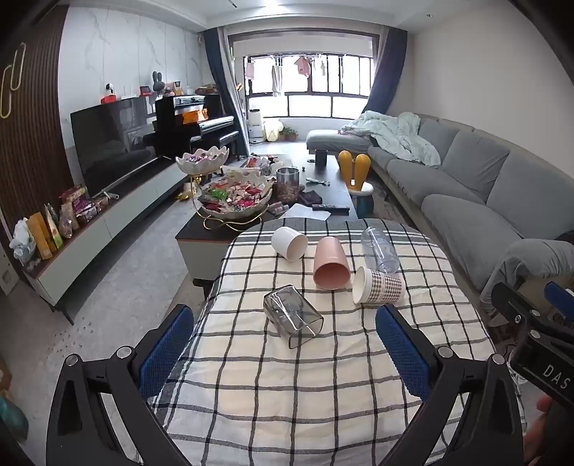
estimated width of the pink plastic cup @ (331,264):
2.6 inches
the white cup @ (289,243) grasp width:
3.4 inches
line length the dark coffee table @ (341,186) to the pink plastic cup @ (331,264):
32.2 inches
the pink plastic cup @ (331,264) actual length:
4.6 inches
